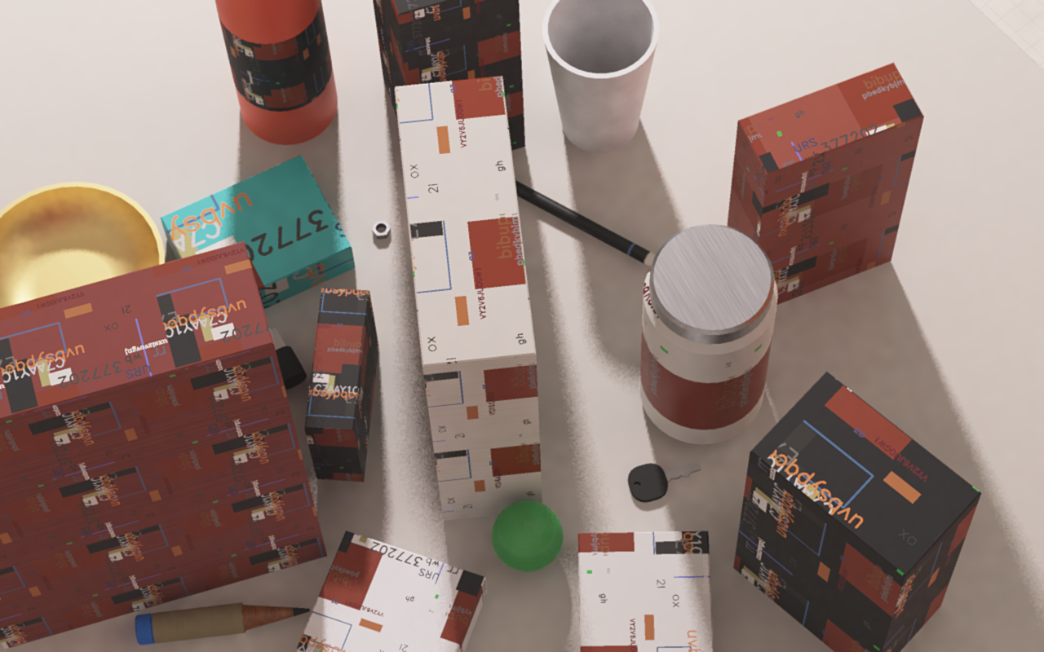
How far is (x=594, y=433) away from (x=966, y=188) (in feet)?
0.90

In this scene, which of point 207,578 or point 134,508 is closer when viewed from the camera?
point 134,508

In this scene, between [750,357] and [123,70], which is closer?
[750,357]

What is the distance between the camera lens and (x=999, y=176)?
155.6cm

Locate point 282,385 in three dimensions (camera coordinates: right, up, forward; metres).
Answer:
(-0.116, -0.029, 1.250)

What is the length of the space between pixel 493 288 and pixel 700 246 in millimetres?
135

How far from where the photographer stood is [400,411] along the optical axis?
4.912ft

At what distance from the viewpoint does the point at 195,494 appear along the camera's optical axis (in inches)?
52.44

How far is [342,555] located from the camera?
1.43 meters

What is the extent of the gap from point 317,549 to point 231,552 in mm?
56

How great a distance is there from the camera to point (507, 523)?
1.43 metres

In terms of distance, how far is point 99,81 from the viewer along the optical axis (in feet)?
5.25

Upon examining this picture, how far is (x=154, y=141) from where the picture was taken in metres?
1.58

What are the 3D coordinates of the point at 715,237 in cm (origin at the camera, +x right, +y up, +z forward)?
(10.3, 4.7, 137.8)

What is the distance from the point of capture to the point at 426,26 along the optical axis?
1.42 m

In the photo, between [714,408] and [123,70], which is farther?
[123,70]

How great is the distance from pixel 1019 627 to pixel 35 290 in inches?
23.70
